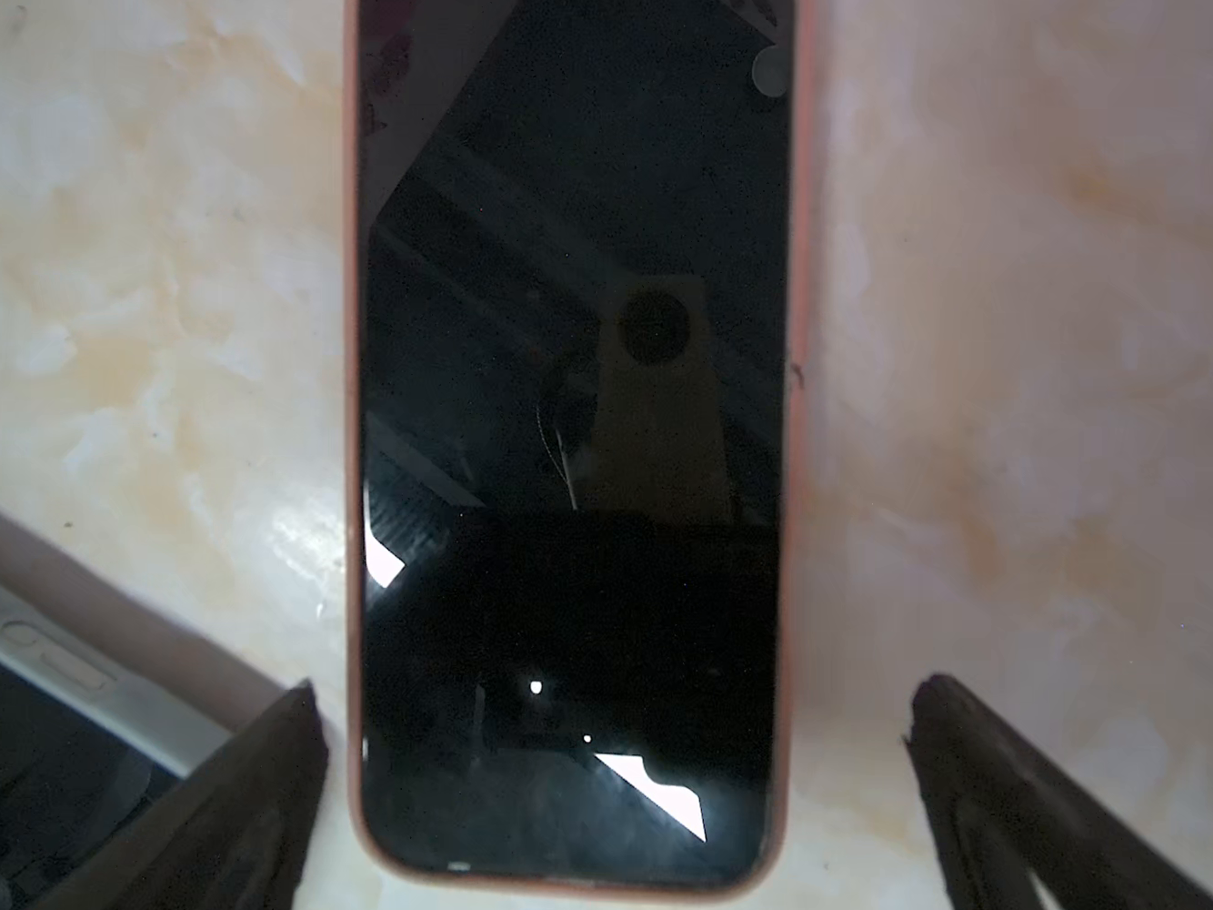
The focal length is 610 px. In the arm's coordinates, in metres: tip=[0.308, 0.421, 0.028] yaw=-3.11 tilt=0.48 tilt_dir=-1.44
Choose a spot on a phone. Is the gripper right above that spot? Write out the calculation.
Phone: at (578, 108)
Going straight down, the gripper lands at: (627, 688)
Offset right in the picture ≈ -0.008 m
Offset up in the picture ≈ 0.091 m
Picture right, in the arm's axes = (cos(yaw), sin(yaw)) = (cos(-3.11), sin(-3.11)) = (-1.000, -0.032)
Picture up, in the arm's axes = (-sin(yaw), cos(yaw)) = (0.032, -1.000)
Move = offset right × picture right + offset up × picture up = -0.008 × (-1.000, -0.032) + 0.091 × (0.032, -1.000) = (0.011, -0.091) m
Goal = tip + move = (0.308, 0.421) + (0.011, -0.091) = (0.319, 0.330) m
Distance to move = √(0.011² + (-0.091)²) = 0.092 m
Lined up (within 0.02 m)? 0.092 ≥ 0.02, so no
